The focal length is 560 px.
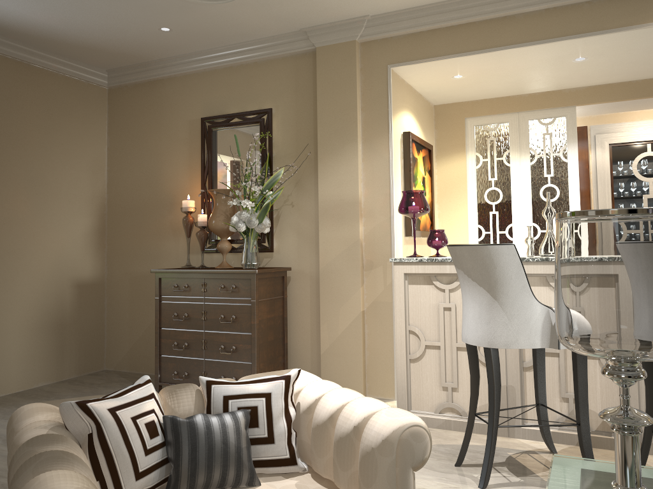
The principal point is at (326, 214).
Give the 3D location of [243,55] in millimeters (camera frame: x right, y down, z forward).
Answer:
(-589, -1129, 3997)

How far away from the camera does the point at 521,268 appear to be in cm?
219

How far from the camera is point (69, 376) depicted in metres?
4.16

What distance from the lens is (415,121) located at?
4.04 metres

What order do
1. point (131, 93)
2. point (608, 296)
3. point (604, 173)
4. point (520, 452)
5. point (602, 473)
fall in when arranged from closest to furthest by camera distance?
1. point (608, 296)
2. point (520, 452)
3. point (131, 93)
4. point (604, 173)
5. point (602, 473)

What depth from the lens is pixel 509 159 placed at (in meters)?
4.29

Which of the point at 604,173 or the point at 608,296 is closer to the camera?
the point at 608,296

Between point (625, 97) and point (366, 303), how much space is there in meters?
2.34

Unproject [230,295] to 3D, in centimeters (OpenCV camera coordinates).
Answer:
(-59, 50, 347)

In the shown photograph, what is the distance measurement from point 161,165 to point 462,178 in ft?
7.64

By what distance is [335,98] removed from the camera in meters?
3.65

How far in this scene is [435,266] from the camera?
115 inches

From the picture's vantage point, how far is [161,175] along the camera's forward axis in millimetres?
4317

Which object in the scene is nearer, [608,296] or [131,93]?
[608,296]

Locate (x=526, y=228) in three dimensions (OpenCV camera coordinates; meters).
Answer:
(1.49, 0.10, 4.20)

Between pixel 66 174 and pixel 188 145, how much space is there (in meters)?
0.93

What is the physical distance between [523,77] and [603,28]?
0.79 m

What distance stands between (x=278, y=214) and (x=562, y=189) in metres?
2.07

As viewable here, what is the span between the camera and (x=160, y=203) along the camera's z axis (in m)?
4.30

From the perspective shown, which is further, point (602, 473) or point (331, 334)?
point (602, 473)

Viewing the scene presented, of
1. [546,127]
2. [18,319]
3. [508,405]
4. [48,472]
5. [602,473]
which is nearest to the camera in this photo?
[48,472]

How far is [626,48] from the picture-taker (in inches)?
130

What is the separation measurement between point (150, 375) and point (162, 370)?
0.63m
